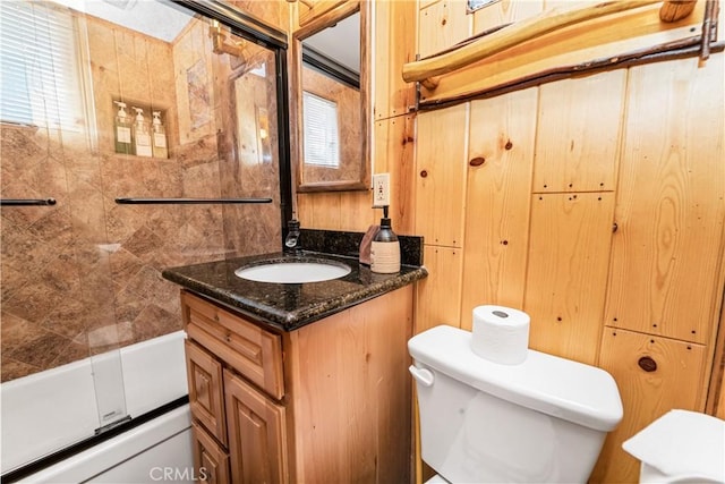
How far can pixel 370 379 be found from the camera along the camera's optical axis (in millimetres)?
826

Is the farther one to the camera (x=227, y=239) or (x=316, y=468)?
(x=227, y=239)

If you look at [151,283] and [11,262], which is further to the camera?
[151,283]

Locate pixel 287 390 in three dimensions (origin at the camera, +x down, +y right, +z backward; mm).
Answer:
(325, -165, -635)

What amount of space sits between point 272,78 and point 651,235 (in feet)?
4.73

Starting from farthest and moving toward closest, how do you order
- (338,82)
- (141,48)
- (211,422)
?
(141,48) → (338,82) → (211,422)

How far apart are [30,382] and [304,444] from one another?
5.05 ft

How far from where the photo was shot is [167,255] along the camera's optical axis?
5.65 feet

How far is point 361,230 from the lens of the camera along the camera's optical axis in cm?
109

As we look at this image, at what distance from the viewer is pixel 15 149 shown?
4.17 ft

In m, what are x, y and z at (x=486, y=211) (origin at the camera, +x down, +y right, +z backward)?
(-0.08, 0.34, -0.80)

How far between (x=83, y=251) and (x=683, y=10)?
2166 mm

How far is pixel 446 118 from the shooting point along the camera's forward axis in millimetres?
846

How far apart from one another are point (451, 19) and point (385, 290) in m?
0.77

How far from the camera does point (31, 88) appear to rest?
129 centimetres

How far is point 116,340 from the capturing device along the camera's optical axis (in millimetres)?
1440

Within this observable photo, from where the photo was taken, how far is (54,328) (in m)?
1.40

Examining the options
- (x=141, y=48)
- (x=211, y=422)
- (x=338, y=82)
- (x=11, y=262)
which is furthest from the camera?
(x=141, y=48)

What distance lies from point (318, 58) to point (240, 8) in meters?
0.41

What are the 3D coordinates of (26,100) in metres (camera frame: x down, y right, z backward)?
(-0.63, -1.49, -1.29)

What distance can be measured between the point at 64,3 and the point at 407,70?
1.64m

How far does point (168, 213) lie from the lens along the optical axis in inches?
67.3

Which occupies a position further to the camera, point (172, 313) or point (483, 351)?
point (172, 313)
